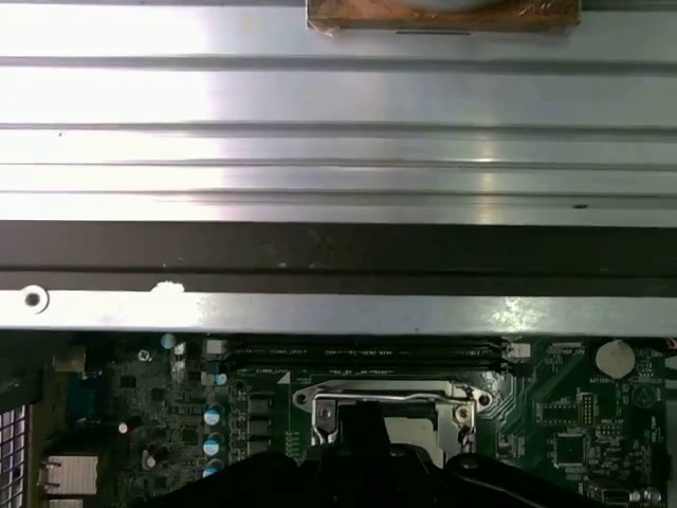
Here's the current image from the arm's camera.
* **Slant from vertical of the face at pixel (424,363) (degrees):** 86
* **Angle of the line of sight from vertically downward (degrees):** 2
